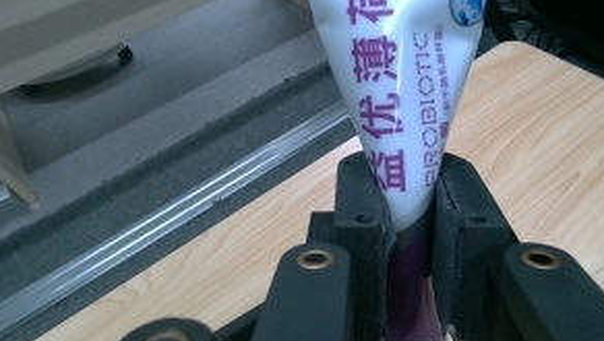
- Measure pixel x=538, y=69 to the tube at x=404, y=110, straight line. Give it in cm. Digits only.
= 49.2
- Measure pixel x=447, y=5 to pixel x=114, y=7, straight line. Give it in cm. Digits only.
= 127.2
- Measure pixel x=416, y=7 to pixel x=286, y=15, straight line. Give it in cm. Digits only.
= 184.4
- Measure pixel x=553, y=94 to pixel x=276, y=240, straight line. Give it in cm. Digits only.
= 33.4
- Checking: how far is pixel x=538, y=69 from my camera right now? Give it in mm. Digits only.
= 488
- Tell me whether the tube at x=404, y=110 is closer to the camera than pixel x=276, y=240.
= yes
